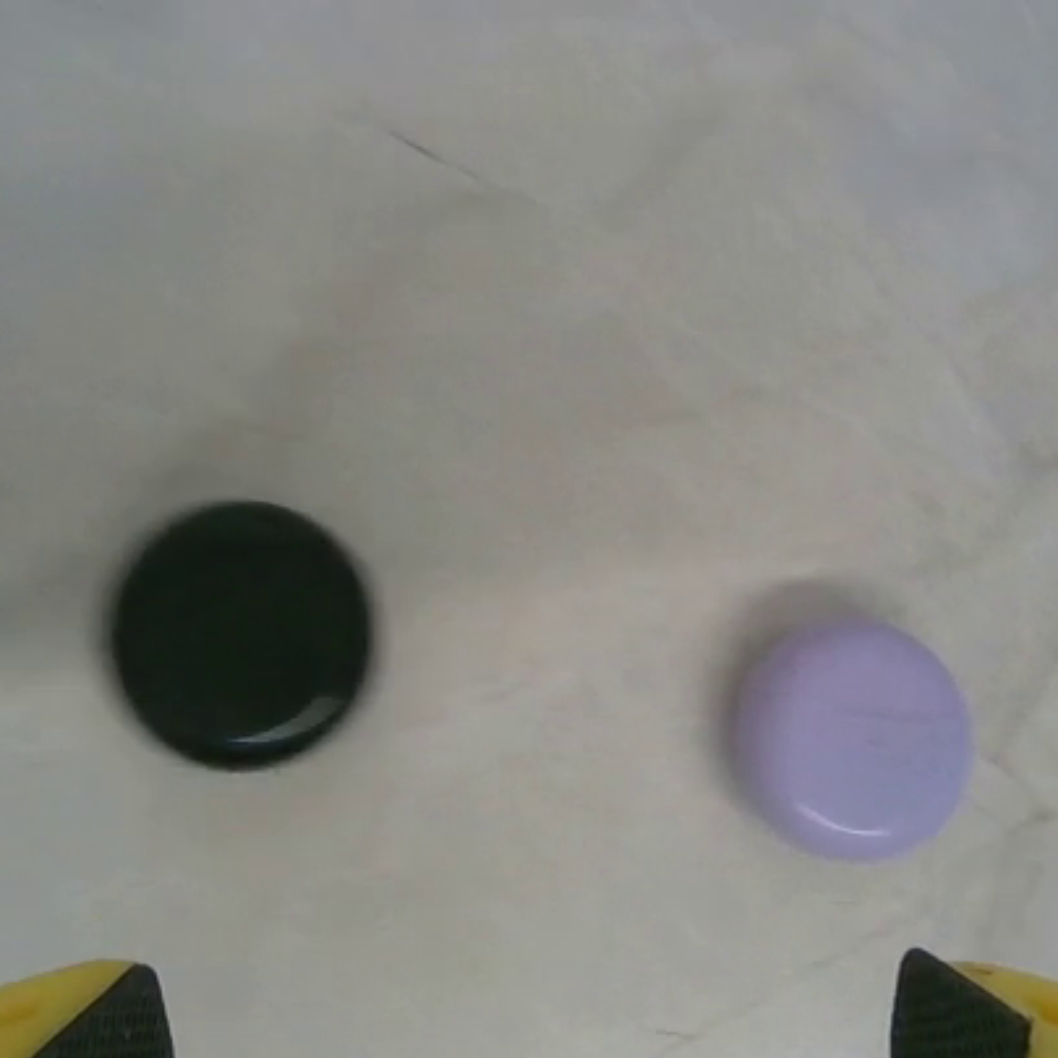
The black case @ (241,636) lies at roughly 18.2 centimeters from the camera.
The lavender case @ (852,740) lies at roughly 20.8 centimeters from the camera.
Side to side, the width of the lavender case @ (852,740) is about 5.1 centimeters.
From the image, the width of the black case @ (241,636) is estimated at 4.7 centimeters.
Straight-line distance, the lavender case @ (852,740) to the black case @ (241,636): 12.2 centimeters.
